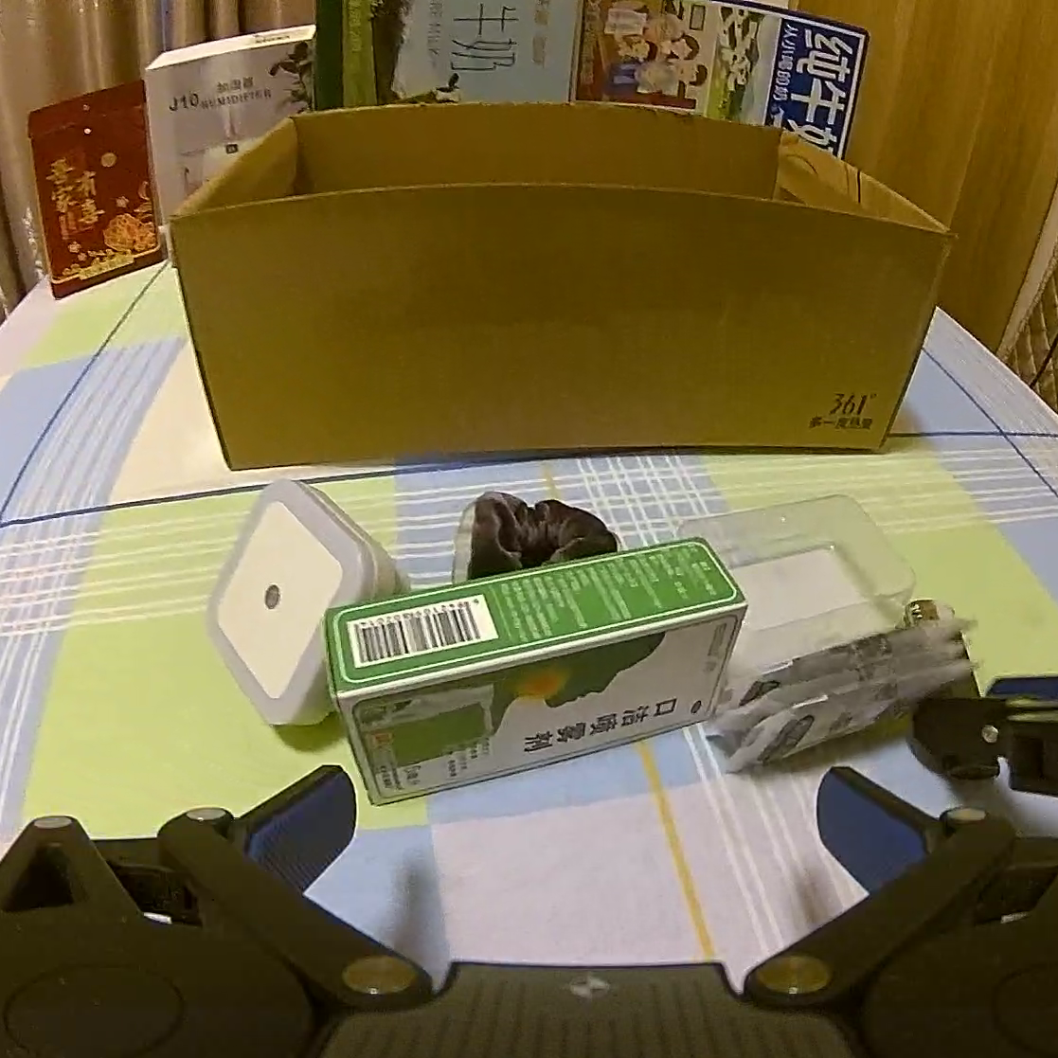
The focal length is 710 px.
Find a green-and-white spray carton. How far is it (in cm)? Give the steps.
Position in the image: (531, 664)
Edge pixels: (340, 711), (745, 613)
Size in the image = sqrt((745 - 340)^2 + (711 - 613)^2) = 417 px
True size ≈ 11.3 cm
Distance = focal length * true size / size in the image = 710 * 11.3 / 417 = 19.2 cm
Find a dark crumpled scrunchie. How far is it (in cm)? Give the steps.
Position in the image: (531, 536)
Edge pixels: (469, 538), (594, 514)
Size in the image = sqrt((594 - 469)^2 + (538 - 514)^2) = 127 px
True size ≈ 4.5 cm
Distance = focal length * true size / size in the image = 710 * 4.5 / 127 = 25.2 cm
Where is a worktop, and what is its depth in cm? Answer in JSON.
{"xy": [86, 588], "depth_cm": 24.6}
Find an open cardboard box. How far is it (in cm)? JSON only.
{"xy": [560, 313], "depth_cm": 26.9}
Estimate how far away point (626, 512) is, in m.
0.305
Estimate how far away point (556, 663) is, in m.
0.183
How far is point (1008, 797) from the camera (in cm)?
21.6
